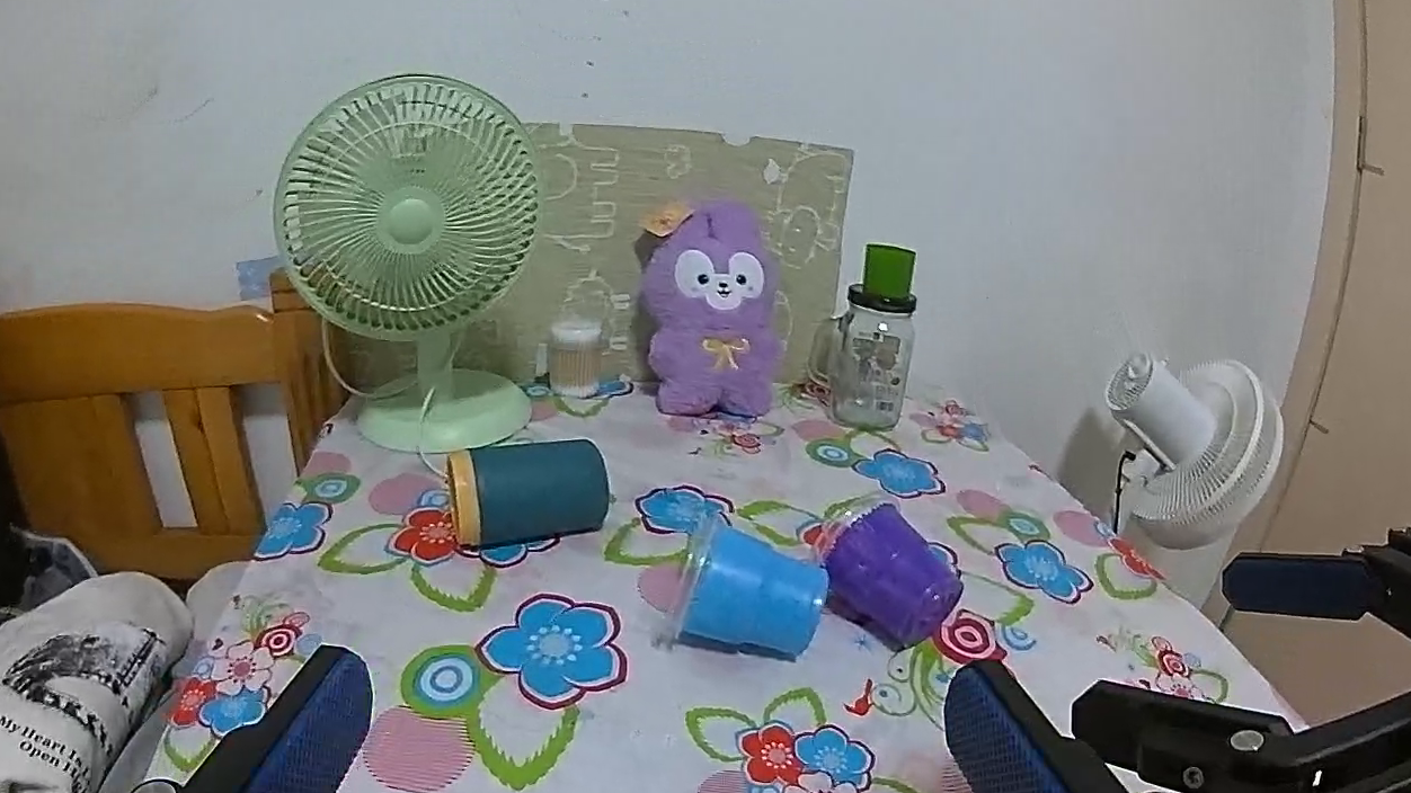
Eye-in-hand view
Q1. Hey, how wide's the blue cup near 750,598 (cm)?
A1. 8.0 cm

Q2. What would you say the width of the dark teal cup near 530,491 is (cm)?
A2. 7.1 cm

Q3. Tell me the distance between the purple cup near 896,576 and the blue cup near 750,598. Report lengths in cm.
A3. 9.3 cm

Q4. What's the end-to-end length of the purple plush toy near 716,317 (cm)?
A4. 22.5 cm

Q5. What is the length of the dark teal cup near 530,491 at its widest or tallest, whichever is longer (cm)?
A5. 11.2 cm

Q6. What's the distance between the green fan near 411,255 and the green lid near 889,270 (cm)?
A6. 44.5 cm

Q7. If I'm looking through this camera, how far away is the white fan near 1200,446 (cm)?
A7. 72.6 cm

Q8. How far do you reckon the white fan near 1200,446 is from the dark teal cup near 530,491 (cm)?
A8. 86.7 cm

